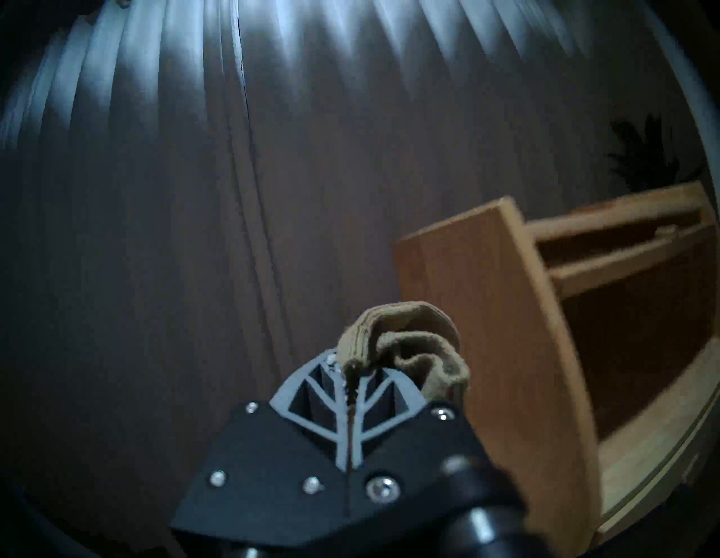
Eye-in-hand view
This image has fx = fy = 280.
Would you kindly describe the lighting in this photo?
The scene is dim overall, with brighter bluish light along the top.
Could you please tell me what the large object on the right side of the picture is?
It is a piece of wooden furniture with open compartments.
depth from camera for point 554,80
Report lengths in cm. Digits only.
115.6
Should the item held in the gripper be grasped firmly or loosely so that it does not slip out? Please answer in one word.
Firmly
